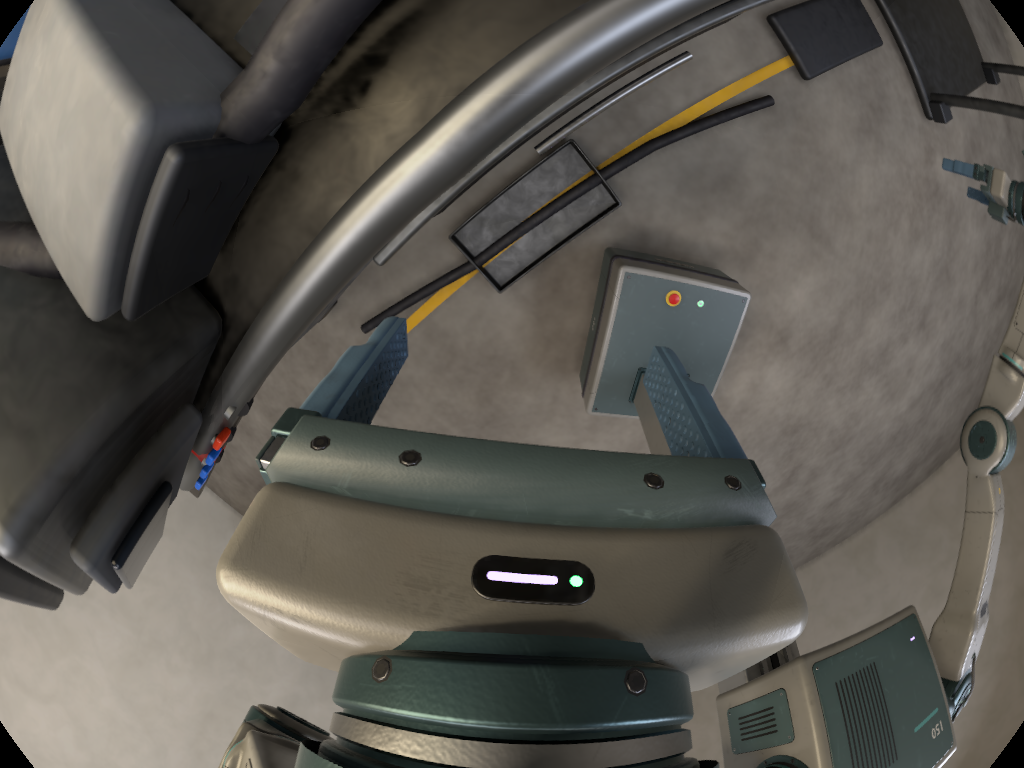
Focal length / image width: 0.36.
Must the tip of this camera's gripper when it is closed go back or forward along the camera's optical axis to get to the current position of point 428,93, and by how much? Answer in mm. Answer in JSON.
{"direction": "forward", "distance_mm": 101}

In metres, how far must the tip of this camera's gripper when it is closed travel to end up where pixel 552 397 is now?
1.337

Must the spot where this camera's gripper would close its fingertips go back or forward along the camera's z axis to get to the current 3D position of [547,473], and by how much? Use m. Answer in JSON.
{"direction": "back", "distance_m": 0.091}

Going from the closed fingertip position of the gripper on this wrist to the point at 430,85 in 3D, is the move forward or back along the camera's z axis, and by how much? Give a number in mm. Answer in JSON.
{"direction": "forward", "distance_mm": 96}

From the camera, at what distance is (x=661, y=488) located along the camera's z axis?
70mm

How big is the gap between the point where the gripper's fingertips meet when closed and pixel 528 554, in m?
0.116

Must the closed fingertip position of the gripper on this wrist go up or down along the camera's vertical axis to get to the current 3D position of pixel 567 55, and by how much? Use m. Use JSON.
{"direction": "up", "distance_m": 0.233}

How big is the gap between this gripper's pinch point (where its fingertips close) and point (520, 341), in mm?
1202

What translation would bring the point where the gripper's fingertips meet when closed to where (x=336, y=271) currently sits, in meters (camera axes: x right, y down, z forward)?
(-0.175, -0.092, 0.151)

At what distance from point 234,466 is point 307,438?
2.683m

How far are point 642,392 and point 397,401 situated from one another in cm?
101.2

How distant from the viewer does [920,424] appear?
146.2 cm

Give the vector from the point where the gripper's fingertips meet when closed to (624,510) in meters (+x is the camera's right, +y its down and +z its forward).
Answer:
(0.014, 0.039, -0.098)

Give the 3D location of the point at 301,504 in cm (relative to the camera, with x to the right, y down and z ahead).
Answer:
(-3.8, 2.2, 5.7)

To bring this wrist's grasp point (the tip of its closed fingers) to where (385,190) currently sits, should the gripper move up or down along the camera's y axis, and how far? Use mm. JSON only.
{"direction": "up", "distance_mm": 146}

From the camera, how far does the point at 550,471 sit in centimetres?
7.2

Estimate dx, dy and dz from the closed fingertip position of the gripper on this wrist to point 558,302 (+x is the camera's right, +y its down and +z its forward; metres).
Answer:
(0.155, -0.269, 1.099)

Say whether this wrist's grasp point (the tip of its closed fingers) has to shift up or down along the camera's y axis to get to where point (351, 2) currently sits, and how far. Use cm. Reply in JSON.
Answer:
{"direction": "up", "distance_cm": 26.1}

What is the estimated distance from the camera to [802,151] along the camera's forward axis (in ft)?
2.754

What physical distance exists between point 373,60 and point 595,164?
92.4 cm
